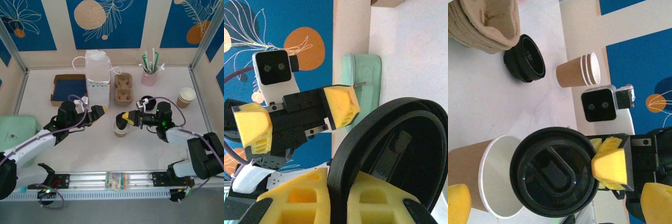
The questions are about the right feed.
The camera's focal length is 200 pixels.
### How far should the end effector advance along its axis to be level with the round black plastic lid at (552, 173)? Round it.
7 cm

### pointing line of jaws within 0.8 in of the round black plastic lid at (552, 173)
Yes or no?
no

